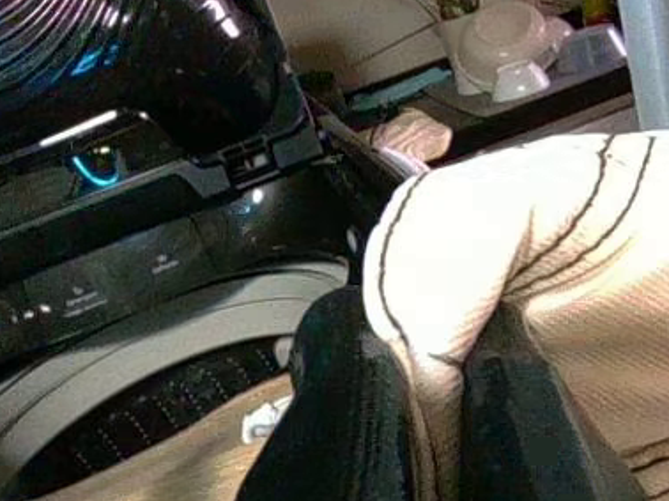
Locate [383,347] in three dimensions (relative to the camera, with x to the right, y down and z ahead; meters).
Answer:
(0.005, 0.010, 0.074)

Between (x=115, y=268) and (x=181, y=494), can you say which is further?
(x=115, y=268)

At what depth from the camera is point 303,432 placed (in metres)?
0.067

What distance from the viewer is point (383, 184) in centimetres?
55.6

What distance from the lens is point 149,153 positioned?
683 millimetres

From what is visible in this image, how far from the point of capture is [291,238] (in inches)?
27.67

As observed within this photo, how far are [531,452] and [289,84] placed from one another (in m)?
0.647

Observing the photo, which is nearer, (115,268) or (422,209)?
(422,209)

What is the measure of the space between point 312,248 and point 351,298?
0.615 meters

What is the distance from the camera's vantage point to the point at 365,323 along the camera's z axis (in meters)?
0.078

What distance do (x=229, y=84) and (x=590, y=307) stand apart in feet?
2.027

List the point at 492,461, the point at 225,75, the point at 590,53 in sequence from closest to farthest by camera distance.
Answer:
1. the point at 492,461
2. the point at 225,75
3. the point at 590,53

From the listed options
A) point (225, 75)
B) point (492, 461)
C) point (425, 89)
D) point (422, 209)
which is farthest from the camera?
point (425, 89)

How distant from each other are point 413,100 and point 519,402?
1243 mm

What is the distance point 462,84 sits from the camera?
3.797 ft

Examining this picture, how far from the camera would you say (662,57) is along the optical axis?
0.300 m

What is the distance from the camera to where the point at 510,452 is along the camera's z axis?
2.53 inches

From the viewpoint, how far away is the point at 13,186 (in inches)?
26.72

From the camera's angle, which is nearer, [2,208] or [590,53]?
[2,208]

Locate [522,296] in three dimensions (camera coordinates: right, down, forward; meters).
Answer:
(0.024, 0.006, 0.089)

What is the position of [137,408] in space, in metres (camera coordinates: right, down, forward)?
(-0.228, 0.182, 0.837)

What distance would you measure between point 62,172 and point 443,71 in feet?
2.828

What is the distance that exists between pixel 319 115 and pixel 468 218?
0.636 meters
